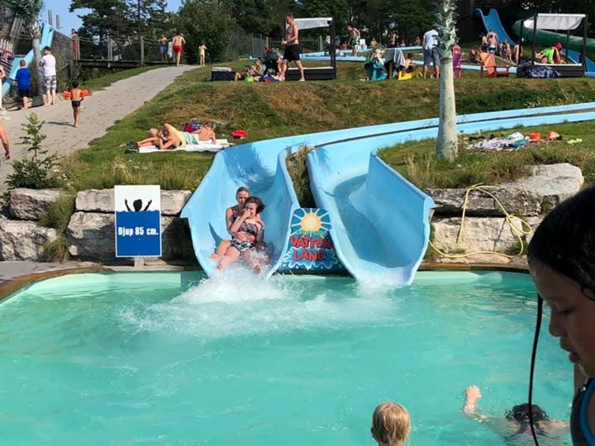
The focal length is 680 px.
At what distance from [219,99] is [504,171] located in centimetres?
875

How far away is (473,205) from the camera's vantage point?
25.9 feet

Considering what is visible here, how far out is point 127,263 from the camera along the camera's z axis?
7.96 m

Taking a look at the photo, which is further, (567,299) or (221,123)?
(221,123)

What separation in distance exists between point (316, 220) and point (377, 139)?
6.09 meters

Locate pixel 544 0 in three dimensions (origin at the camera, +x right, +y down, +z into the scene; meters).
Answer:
(14.48, -13.07, 39.88)

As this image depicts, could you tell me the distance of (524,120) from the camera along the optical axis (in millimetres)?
14102

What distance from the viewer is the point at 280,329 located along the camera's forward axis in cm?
580

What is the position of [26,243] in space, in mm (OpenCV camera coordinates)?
(-3202, 239, 8016)

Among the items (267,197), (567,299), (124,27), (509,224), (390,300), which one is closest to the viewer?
(567,299)

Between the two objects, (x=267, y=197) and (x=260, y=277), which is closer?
(x=260, y=277)

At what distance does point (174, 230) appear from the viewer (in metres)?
8.10

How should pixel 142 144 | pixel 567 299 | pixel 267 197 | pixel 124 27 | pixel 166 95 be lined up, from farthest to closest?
pixel 124 27, pixel 166 95, pixel 142 144, pixel 267 197, pixel 567 299

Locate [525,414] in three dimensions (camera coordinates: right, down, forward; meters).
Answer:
(1.21, 1.02, 3.61)

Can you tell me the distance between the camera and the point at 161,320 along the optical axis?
19.8 ft

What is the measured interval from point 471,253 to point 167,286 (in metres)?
3.49

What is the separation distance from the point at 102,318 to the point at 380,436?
420 centimetres

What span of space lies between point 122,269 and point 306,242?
207 centimetres

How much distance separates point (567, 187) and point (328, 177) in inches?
165

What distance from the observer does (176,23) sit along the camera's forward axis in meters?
36.2

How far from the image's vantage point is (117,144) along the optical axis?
12477 millimetres

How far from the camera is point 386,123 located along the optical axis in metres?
15.8

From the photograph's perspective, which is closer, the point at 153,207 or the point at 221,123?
the point at 153,207
